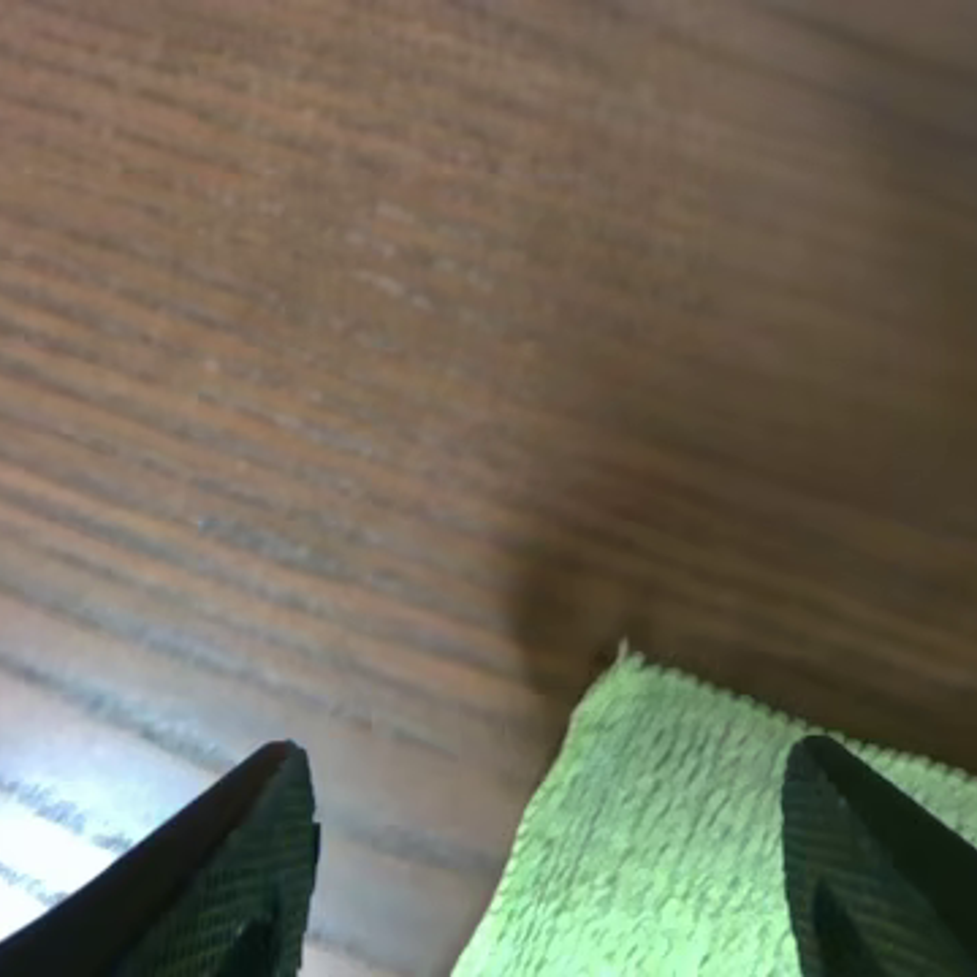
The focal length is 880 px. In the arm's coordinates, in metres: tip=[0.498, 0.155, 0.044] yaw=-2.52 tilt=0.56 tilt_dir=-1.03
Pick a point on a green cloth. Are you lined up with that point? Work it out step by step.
Green cloth: at (639, 891)
Spot straight below the gripper: (522, 737)
Offset right in the picture ≈ 0.019 m
Offset up in the picture ≈ -0.025 m
Picture right, in the arm's axes = (cos(yaw), sin(yaw)) = (cos(-2.52), sin(-2.52)) = (-0.813, -0.582)
Picture up, in the arm's axes = (-sin(yaw), cos(yaw)) = (0.582, -0.813)
Move = offset right * picture right + offset up * picture up = 0.019 * (-0.813, -0.582) + (-0.025) * (0.582, -0.813) = (-0.030, 0.009) m
Goal = tip + move = (0.498, 0.155) + (-0.030, 0.009) = (0.468, 0.164) m
Length of the move = sqrt((-0.030)^2 + 0.009^2) = 0.031 m
Lined up (within 0.02 m)? 0.031 >= 0.02, so no
